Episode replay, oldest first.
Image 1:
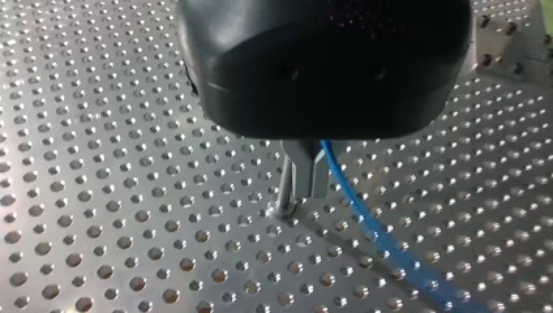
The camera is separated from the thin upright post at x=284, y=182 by 240 mm.
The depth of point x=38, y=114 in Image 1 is 294 mm.
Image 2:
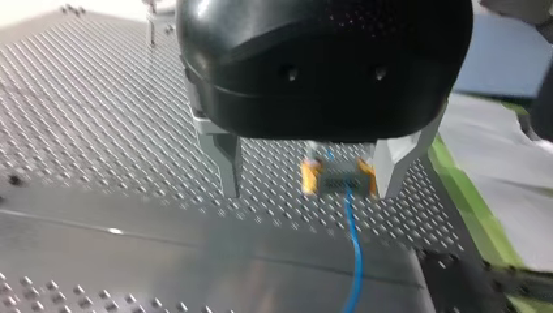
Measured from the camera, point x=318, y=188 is 336 mm away.
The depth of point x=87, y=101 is 567 mm.
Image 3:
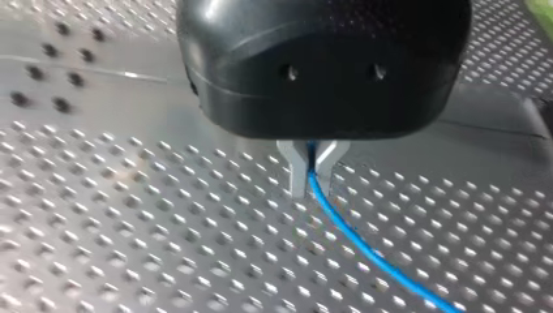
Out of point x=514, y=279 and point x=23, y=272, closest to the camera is point x=23, y=272.
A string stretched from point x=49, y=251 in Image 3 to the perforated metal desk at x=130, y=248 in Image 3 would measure 44 mm.
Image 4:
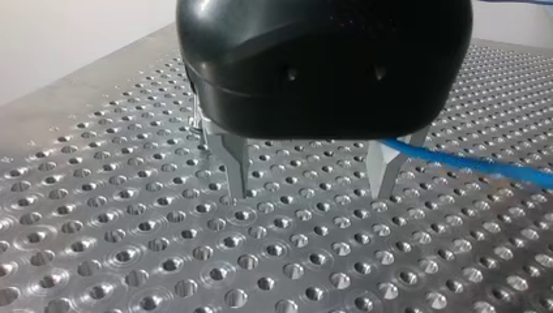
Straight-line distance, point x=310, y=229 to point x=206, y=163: 79 mm.
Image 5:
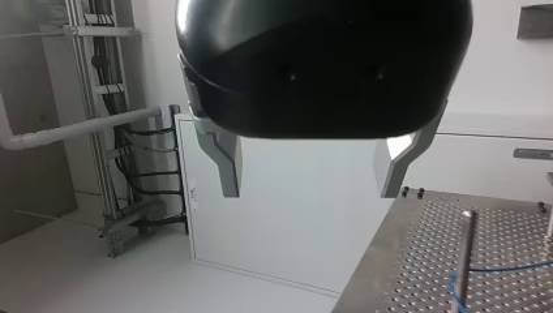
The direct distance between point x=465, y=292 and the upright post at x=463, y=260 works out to 35 mm.
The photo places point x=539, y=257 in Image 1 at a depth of 263 mm.
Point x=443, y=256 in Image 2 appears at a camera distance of 424 mm.
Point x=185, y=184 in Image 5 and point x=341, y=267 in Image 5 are 755 mm apart.
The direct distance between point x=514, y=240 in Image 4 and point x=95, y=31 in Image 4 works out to 1326 mm.
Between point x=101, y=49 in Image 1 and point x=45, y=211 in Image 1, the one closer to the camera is point x=45, y=211 in Image 1.
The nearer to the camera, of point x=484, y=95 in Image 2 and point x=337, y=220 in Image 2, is point x=337, y=220 in Image 2.
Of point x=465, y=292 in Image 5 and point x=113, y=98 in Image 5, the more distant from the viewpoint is point x=113, y=98 in Image 5.
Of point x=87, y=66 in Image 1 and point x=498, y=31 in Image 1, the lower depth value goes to point x=87, y=66 in Image 1.
